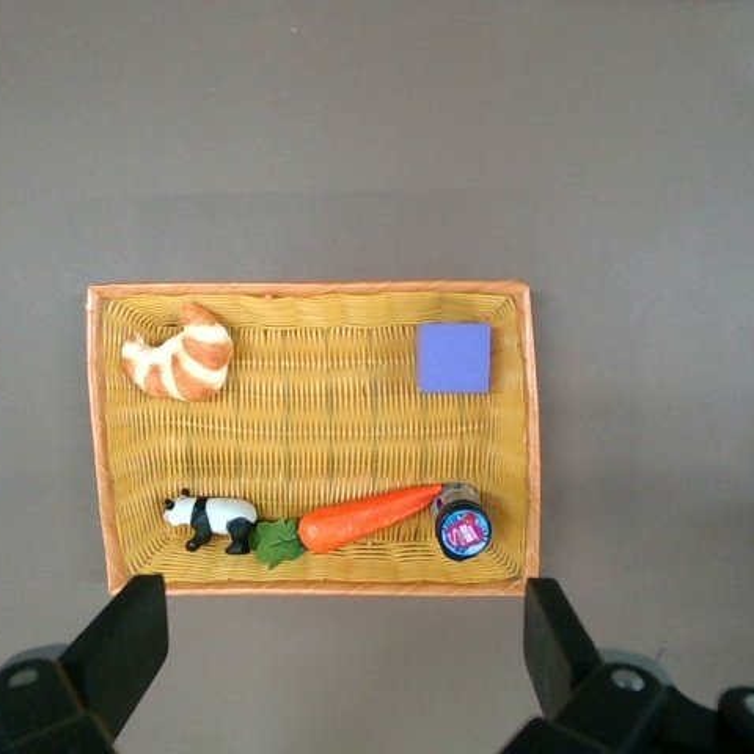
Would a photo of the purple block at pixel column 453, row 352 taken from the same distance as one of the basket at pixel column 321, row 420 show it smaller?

yes

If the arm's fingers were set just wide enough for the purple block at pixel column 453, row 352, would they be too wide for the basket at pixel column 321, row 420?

no

